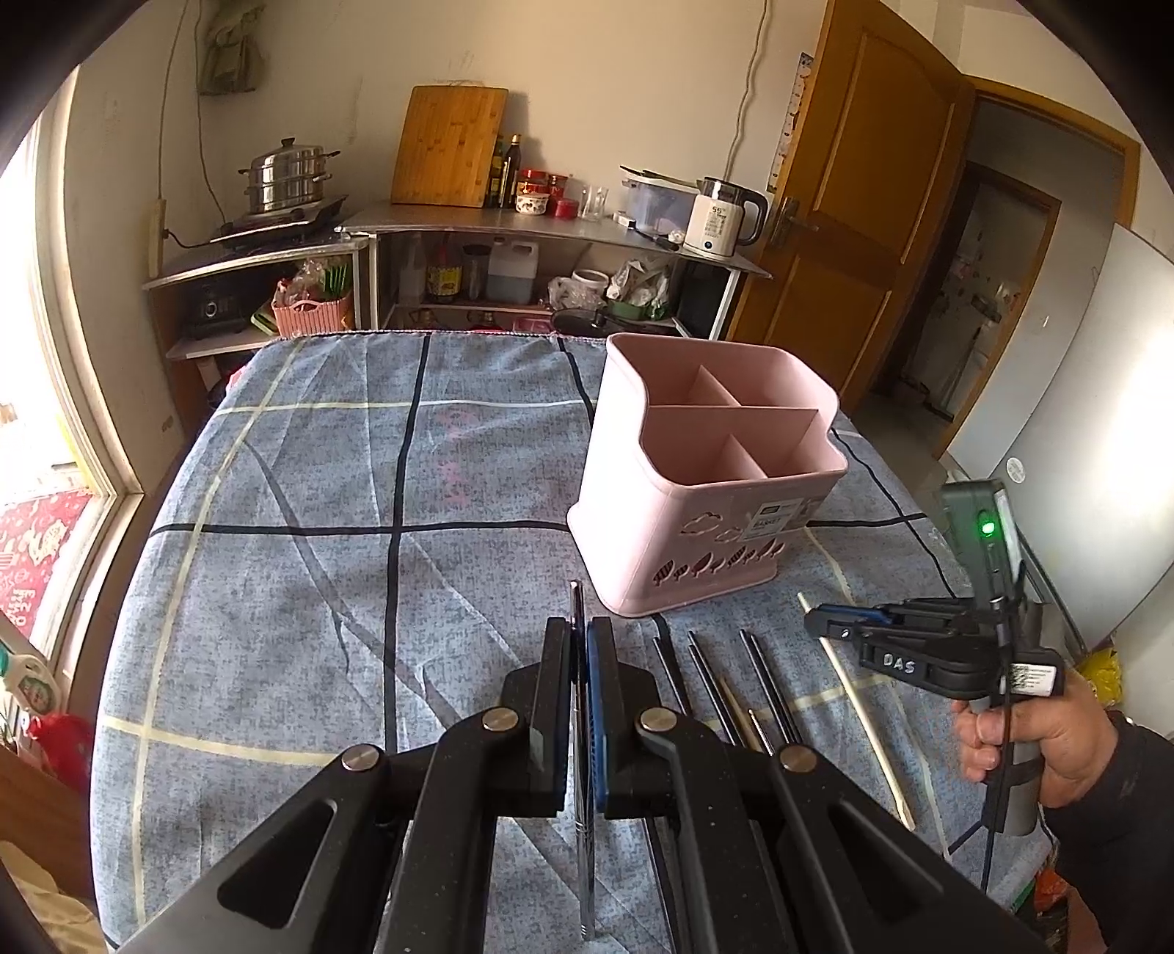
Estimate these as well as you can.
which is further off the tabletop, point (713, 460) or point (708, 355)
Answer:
Point (708, 355).
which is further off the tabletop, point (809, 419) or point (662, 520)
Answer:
Point (809, 419).
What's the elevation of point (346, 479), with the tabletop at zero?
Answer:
0.0 cm.
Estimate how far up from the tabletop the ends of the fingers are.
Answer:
11.7 cm.
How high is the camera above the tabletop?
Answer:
23.3 cm.
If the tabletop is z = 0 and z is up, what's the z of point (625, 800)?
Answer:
15.6 cm.
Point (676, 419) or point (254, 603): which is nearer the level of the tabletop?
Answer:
Point (254, 603).
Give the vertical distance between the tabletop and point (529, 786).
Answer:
15.4 cm.
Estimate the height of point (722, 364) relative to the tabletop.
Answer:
12.0 cm.
